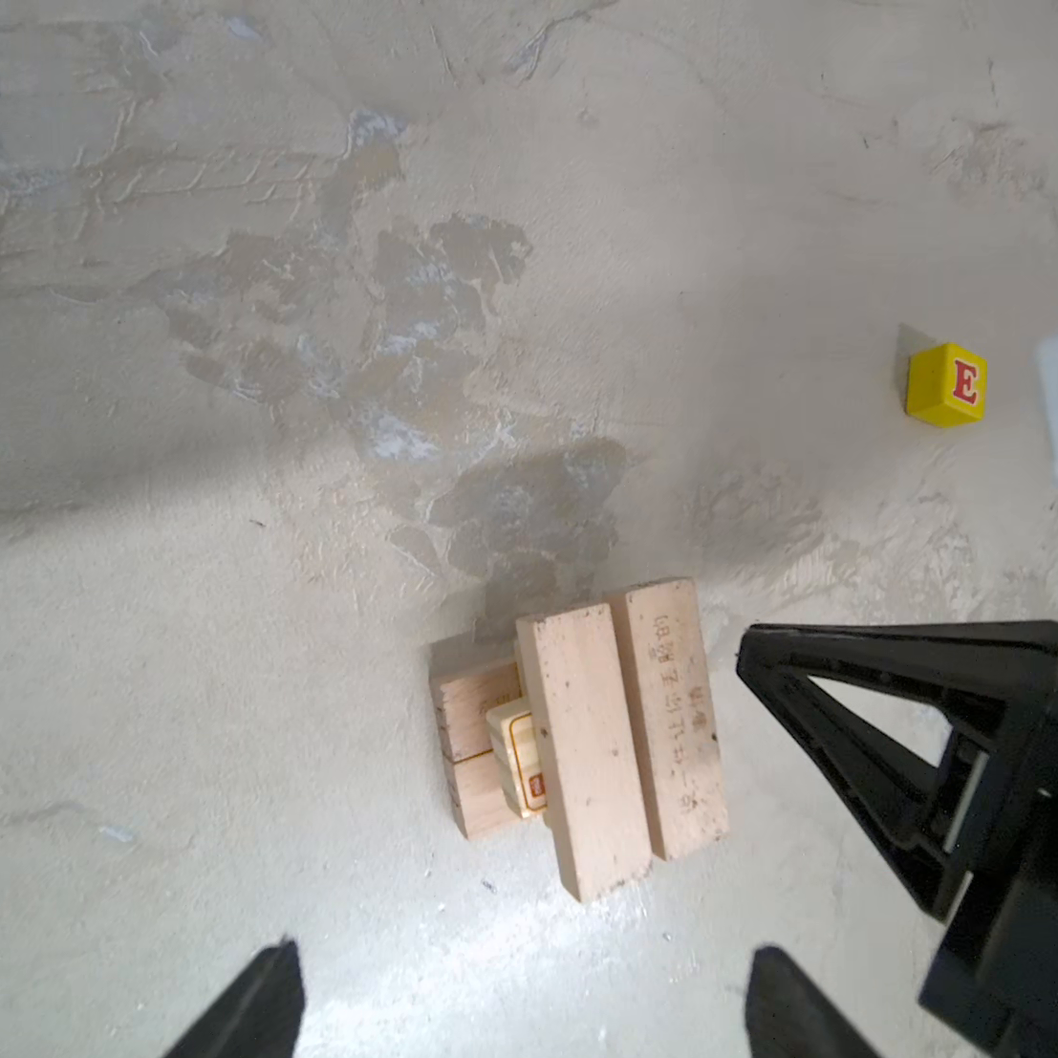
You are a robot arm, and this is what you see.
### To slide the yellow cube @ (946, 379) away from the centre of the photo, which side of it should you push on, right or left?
left

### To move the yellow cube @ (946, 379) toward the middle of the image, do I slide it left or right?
left

